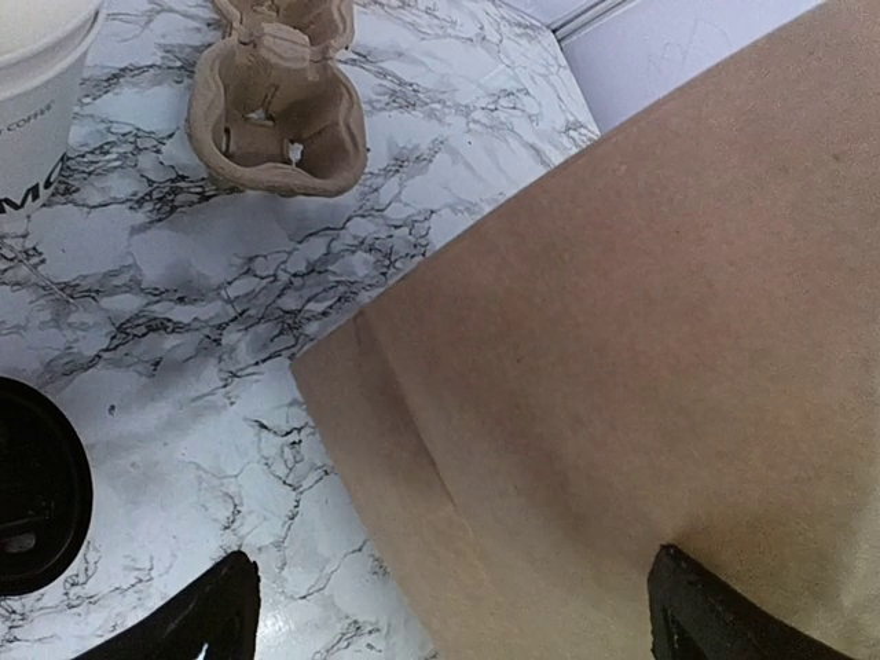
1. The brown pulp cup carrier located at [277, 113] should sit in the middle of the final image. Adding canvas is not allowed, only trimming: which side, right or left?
right
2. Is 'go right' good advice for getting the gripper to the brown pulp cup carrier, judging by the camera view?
no
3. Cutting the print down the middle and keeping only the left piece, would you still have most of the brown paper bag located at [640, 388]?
no
